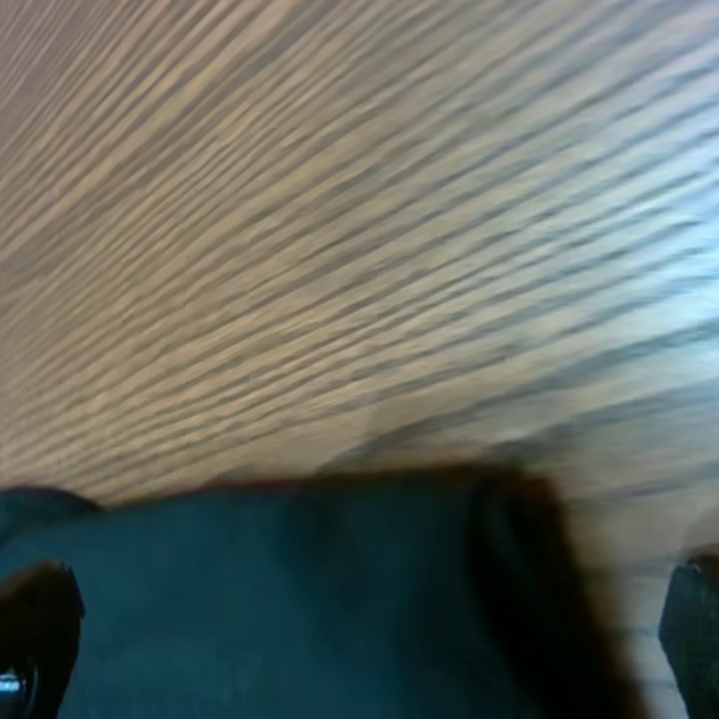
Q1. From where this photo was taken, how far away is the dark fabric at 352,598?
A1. Roughly 13 centimeters from the viewpoint.

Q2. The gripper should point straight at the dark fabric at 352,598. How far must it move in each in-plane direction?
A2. That's 0 centimeters to the left and 3 centimeters down.

